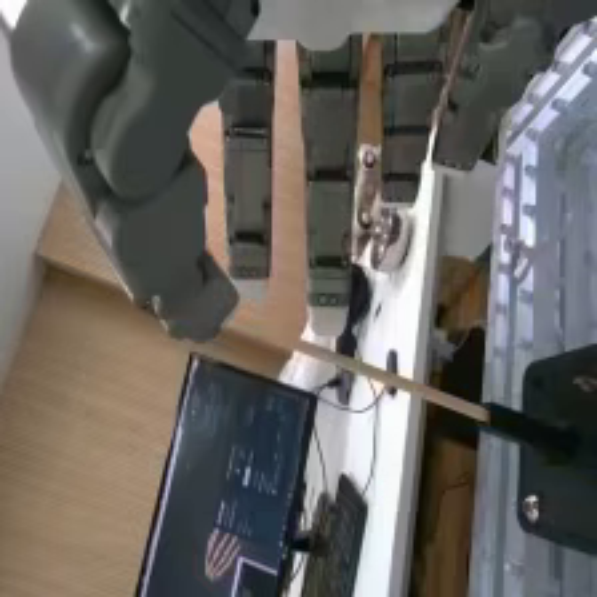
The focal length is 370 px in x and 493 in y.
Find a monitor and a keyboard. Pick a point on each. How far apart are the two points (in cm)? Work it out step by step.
Monitor: pixel (227, 507), depth ≈ 85.5 cm
Keyboard: pixel (331, 574), depth ≈ 70.3 cm
Difference across the image ≈ 23.4 cm
Depth difference = 85.5 − 70.3 = 15.2 cm
Distance = √(difference across the image² + depth difference²) = √(23.4² + 15.2²) = 27.9 cm
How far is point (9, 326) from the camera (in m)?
2.349
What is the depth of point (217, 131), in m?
2.866
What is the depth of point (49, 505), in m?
2.322
